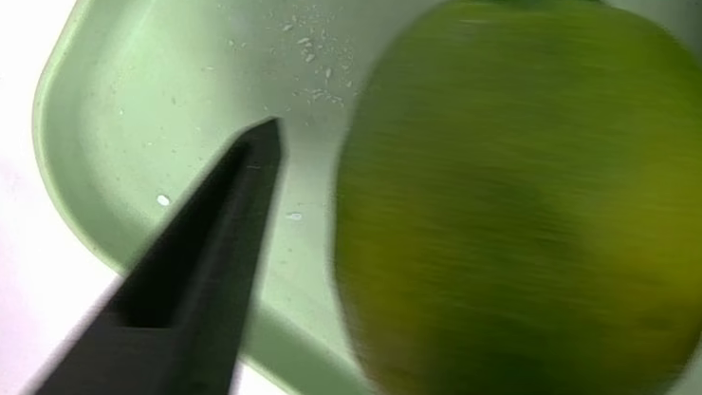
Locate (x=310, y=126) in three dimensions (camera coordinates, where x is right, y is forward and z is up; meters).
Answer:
(-0.009, 0.137, 0.016)

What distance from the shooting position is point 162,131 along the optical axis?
0.484 ft

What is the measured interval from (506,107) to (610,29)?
1.8 cm

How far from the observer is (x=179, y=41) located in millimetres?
137

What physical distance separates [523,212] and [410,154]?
16 millimetres

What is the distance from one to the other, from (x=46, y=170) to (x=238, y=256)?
0.270 ft

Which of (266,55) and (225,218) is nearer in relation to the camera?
(225,218)

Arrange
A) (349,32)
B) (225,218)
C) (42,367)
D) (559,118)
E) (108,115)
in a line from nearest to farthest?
(559,118), (225,218), (349,32), (108,115), (42,367)

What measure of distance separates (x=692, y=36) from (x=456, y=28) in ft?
0.197

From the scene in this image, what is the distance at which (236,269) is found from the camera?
0.093 meters

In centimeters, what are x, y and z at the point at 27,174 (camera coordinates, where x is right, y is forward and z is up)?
(-8.1, 16.5, 0.6)

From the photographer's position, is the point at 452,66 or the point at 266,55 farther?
the point at 266,55

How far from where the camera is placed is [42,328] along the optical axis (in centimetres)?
18.5

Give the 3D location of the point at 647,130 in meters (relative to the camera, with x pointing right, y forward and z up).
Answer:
(0.035, 0.069, 0.008)

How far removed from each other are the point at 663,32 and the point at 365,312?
2.14 inches

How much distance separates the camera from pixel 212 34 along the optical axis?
0.442ft

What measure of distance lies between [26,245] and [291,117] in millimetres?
87

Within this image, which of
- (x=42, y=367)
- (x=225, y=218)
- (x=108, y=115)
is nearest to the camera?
(x=225, y=218)

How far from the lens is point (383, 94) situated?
83 mm

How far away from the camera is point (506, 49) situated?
7.4cm

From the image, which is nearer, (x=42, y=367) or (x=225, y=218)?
(x=225, y=218)

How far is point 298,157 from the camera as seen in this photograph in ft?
0.462

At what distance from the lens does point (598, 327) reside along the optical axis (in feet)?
0.226
